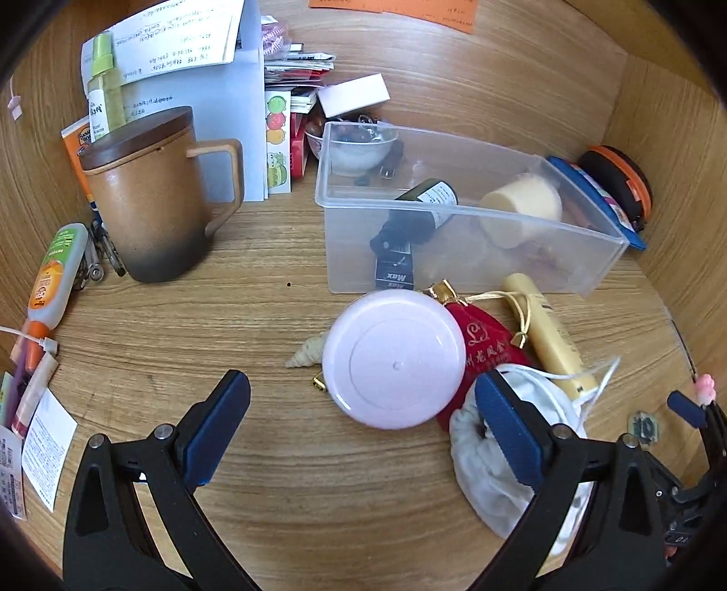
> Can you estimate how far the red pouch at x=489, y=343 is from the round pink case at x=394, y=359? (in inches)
Roughly 3 in.
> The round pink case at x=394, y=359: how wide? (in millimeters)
60 mm, roughly.
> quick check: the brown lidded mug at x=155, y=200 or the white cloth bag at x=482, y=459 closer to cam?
Looks like the white cloth bag.
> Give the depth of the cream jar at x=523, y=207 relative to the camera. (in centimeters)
The cream jar at x=523, y=207 sits about 20 cm away.
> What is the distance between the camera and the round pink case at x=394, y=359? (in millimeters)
Depth: 109 mm.
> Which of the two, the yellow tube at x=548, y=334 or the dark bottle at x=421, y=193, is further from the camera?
The more distant is the dark bottle.
